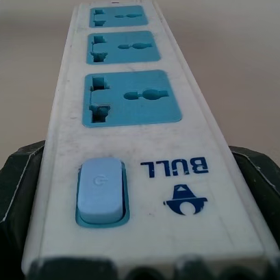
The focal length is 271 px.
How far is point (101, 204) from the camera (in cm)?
6.3
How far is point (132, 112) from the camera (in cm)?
8.9
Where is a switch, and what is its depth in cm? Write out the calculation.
Position in the image: (101, 191)
Edges: (101, 158), (101, 225)
Apparent size = 225 - 158 = 67 px
True size ≈ 1.7 cm
Depth = focal length × true size / apparent size = 271 × 1.7 / 67 = 6.9 cm
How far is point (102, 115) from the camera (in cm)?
9.3
